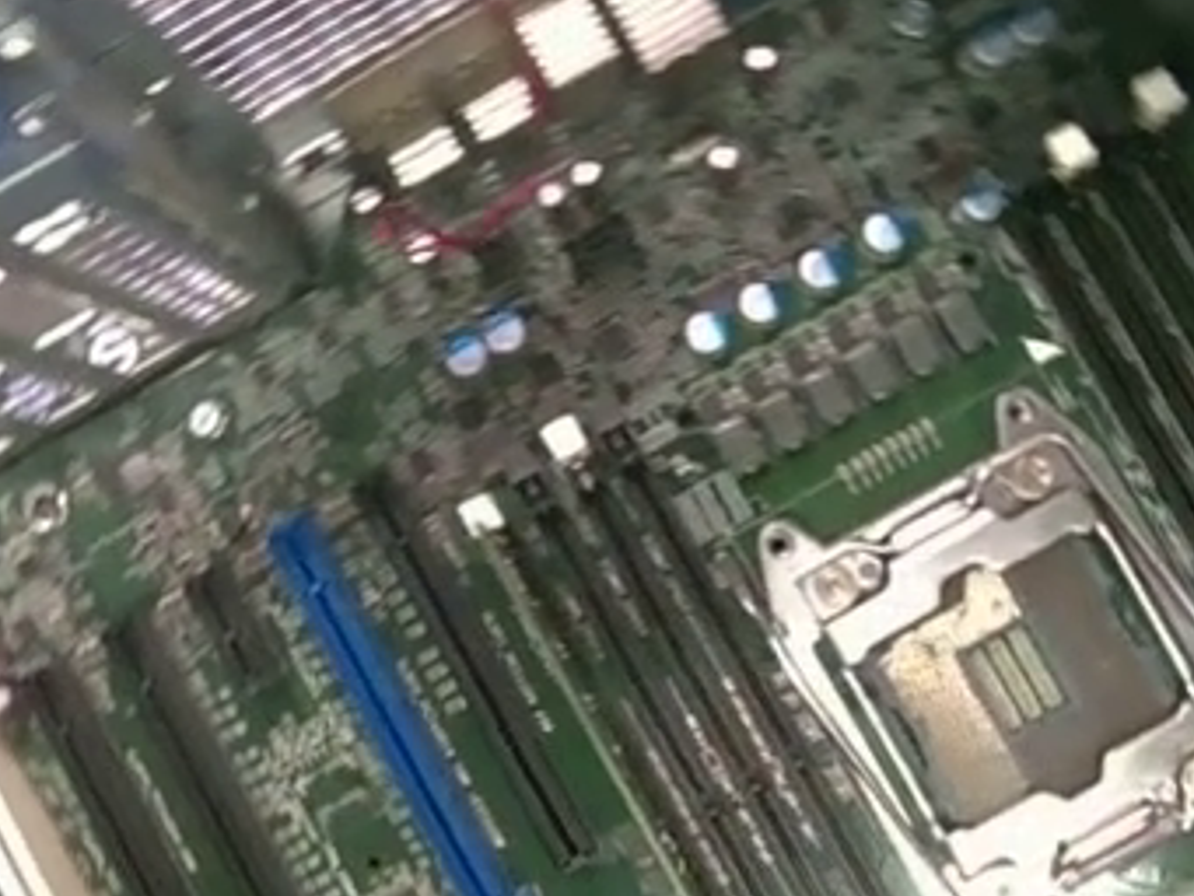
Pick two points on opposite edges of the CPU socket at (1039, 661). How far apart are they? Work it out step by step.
Real size ≈ 7.5 cm
Endpoints: (868, 776), (1177, 570)
Size in pixels = √((1177 - 868)² + (776 - 570)²) = 371 px
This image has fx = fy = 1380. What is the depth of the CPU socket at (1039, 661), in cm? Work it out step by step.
Depth = focal length × real size / size in pixels = 1380 × 7.5 / 371 = 27.9 cm
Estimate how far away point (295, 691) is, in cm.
29.2
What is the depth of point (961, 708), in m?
0.279
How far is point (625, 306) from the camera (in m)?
0.289
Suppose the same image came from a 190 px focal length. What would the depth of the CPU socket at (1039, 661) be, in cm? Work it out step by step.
Depth = focal length × real size / size in pixels = 190 × 7.5 / 371 = 3.8 cm
